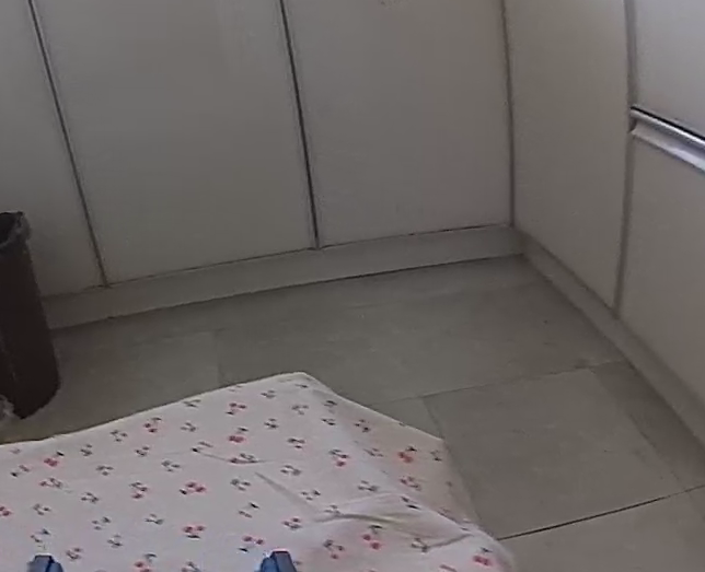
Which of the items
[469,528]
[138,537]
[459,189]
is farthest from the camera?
[459,189]

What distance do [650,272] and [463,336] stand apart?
0.365m

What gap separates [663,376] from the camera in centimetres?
95.4

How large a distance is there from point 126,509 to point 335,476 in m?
0.153

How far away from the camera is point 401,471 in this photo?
0.531m

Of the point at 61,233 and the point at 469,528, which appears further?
the point at 61,233

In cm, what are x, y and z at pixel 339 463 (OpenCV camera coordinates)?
(-0.7, 12.7, 48.0)

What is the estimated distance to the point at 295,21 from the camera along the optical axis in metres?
1.088

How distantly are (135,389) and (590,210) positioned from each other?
2.635 ft

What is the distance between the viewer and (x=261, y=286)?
1.296 m

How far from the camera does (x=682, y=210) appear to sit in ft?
2.653

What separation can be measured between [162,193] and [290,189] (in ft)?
0.750

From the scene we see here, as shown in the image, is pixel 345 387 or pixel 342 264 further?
pixel 342 264

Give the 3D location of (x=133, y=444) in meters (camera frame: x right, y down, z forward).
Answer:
(-0.175, 0.127, 0.510)

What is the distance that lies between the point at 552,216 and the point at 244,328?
60.0 centimetres

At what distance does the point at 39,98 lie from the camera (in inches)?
40.48

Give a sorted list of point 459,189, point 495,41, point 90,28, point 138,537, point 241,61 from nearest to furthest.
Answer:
point 138,537
point 90,28
point 241,61
point 495,41
point 459,189

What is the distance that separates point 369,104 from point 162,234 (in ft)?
1.456

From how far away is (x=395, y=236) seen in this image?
1320mm

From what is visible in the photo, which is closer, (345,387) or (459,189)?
(345,387)

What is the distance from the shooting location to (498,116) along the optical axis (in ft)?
4.093

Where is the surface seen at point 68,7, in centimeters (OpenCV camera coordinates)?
(-42.8, -48.0, 97.9)

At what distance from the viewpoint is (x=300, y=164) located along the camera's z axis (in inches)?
47.30
